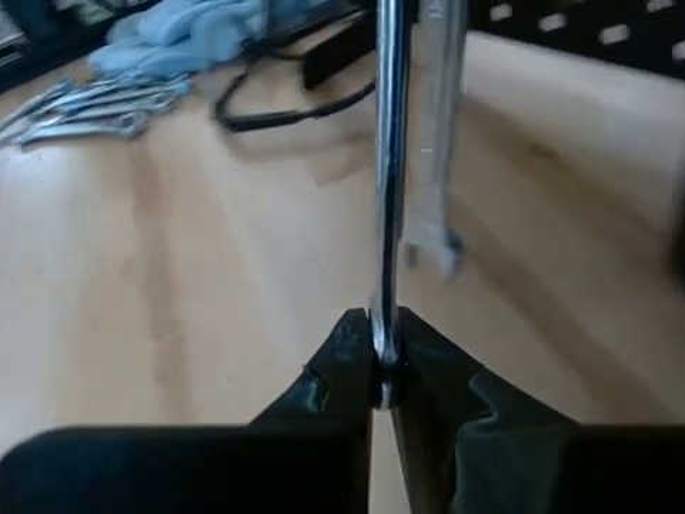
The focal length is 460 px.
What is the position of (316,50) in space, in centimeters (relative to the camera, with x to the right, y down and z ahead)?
(-1.5, -11.9, 26.9)

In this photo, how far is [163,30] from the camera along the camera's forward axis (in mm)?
328

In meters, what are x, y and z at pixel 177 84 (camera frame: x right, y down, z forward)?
(-0.113, -0.117, 0.314)

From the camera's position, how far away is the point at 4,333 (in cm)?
19.8

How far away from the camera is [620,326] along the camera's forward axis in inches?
5.35

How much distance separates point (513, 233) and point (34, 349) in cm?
19.4

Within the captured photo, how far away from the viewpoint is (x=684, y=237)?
108 millimetres

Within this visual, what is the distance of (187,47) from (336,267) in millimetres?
233

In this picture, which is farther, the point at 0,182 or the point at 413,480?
the point at 0,182

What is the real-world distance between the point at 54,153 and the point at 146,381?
8.44 inches

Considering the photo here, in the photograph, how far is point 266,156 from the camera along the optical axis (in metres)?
0.236

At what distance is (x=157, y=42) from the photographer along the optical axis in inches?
13.17

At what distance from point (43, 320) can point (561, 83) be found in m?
0.254

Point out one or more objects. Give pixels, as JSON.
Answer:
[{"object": "silver wrench", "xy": [435, 157]}, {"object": "black cable", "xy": [270, 122]}]

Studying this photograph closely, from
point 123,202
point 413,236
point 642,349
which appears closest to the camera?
point 642,349

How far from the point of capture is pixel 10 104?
38.2 centimetres

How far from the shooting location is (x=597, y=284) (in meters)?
0.146
